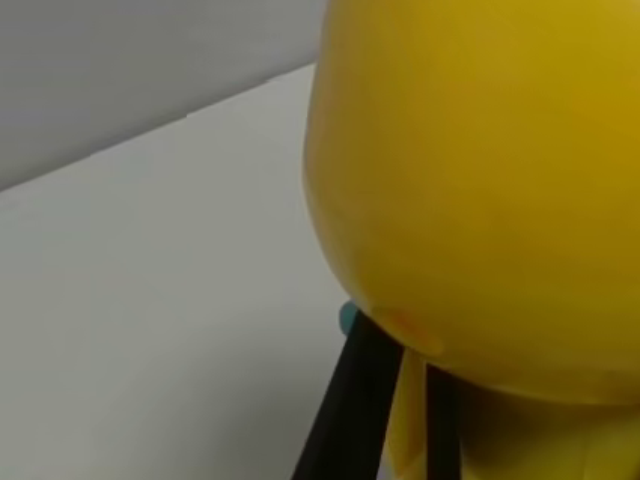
Prompt: Does the spot at (15, 401) lie beyond 14 cm of the camera? Yes or no?
Response: Yes.

Prompt: Estimate the distance that separates the spot at (161, 187) and the spot at (85, 42). Use a full sentence.
Response: distance from the spot at (161, 187) to the spot at (85, 42) is roughly 4.8 cm

Prompt: Determine the distance from the spot at (295, 218) to the spot at (15, 401). Use a full sentence.
Response: A string stretched from the spot at (295, 218) to the spot at (15, 401) would measure 9.1 cm.

Prompt: Find the depth of the spot at (79, 425). Use a full sentence.
Response: The spot at (79, 425) sits 27.0 cm from the camera.

